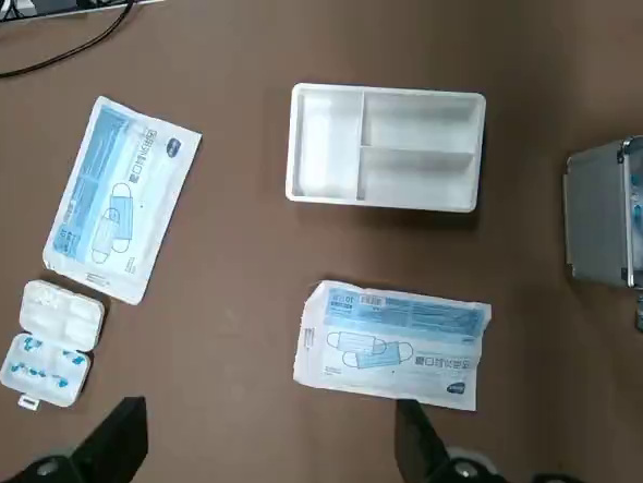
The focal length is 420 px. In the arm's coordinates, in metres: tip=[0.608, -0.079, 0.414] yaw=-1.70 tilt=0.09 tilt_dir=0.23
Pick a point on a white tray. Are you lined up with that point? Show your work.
White tray: at (367, 146)
Going straight down, the gripper lands at: (304, 292)
Offset right in the image ≈ 0.082 m
Offset up in the image ≈ 0.188 m
Image right, in the arm's axes = (cos(yaw), sin(yaw)) = (cos(-1.70), sin(-1.70)) = (-0.129, -0.992)
Image up, in the arm's axes = (-sin(yaw), cos(yaw)) = (0.992, -0.129)
Move = offset right * image right + offset up * image up = 0.082 * (-0.129, -0.992) + 0.188 * (0.992, -0.129) = (0.176, -0.106) m
Goal = tip + move = (0.608, -0.079) + (0.176, -0.106) = (0.784, -0.185) m
Distance to move = sqrt(0.176^2 + (-0.106)^2) = 0.205 m
Lined up (within 0.02 m)? 0.205 >= 0.02, so no
